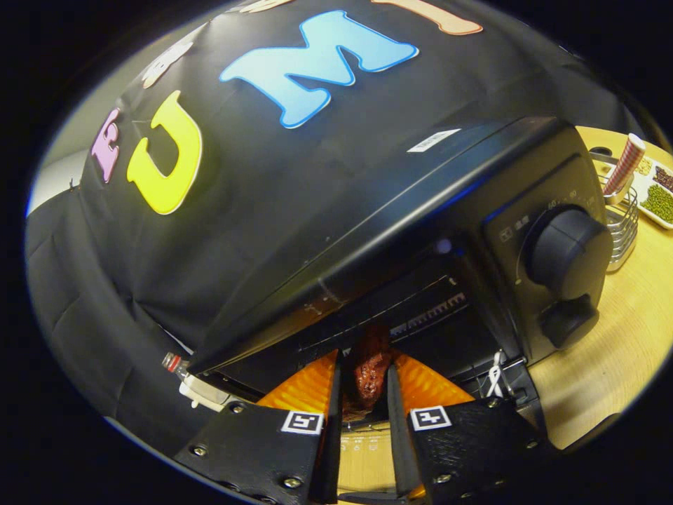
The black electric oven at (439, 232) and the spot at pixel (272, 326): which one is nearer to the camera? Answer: the black electric oven at (439, 232)
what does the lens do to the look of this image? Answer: strong fisheye distortion with dark corners
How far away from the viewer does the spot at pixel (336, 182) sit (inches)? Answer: 15.6 inches
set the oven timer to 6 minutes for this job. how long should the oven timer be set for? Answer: the timer should be set to 6 minutes.
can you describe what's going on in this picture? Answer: a two-fingered gripper with orange pads is holding a dark reddish-brown item in front of a black countertop oven with knobs on its right side. behind it hangs a black backdrop with big colorful letters. off to the right on a wooden table there's a wire rack and a white tray with small piles of green and dark red bits.
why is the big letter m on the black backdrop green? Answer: it's not green, the letter m is light blue.
